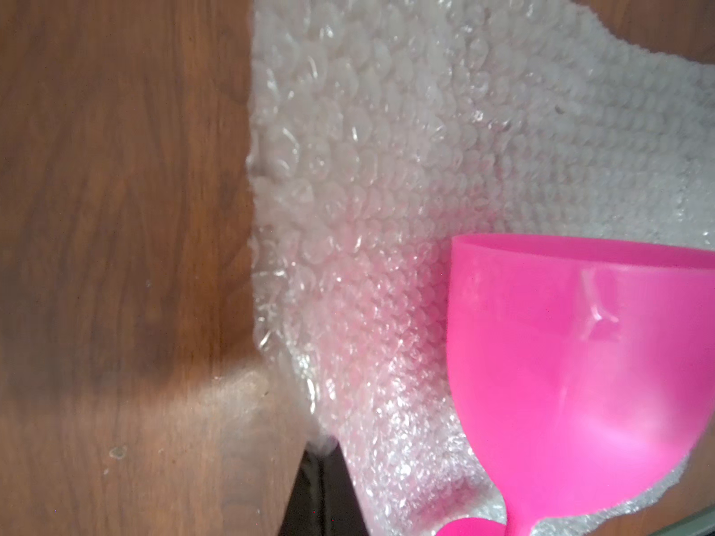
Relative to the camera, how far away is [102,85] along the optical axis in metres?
0.084

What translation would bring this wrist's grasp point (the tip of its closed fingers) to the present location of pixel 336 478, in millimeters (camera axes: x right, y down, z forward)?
(5, -4, -20)

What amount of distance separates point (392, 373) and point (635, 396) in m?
0.079

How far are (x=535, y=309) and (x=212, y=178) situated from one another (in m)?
0.114

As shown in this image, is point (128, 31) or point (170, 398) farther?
point (170, 398)

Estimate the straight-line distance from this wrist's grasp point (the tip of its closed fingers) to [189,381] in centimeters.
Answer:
5.9

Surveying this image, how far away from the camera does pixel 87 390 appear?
95 millimetres

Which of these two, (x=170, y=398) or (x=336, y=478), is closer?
(x=336, y=478)

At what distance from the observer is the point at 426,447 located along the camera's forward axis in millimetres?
161

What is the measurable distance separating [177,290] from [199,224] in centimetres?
2.4

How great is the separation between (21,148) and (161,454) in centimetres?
10.9

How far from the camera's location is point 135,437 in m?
0.105

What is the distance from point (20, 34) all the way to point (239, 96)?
0.192 ft

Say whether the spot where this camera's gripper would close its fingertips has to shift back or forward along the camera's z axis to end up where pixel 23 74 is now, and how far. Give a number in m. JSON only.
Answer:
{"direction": "back", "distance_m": 0.018}

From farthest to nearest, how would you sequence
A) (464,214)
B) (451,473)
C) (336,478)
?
(451,473)
(464,214)
(336,478)

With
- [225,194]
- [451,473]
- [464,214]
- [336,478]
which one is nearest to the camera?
[336,478]

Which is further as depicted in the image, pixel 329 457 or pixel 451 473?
pixel 451 473

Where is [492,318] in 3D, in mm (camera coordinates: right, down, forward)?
(46, 17, 110)

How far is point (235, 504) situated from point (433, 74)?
7.15 inches

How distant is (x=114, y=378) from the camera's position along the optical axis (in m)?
0.098

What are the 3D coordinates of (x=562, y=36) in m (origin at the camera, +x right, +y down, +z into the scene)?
(0.083, -0.089, 0.136)

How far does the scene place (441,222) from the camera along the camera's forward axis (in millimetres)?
124

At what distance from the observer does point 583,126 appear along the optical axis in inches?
6.00

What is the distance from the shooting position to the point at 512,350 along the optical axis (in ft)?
0.355

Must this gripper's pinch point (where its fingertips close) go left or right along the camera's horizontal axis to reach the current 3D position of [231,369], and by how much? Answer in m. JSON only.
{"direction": "left", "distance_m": 0.041}

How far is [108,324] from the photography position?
0.095 metres

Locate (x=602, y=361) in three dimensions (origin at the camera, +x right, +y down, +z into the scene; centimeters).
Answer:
(7.1, 2.6, 9.6)
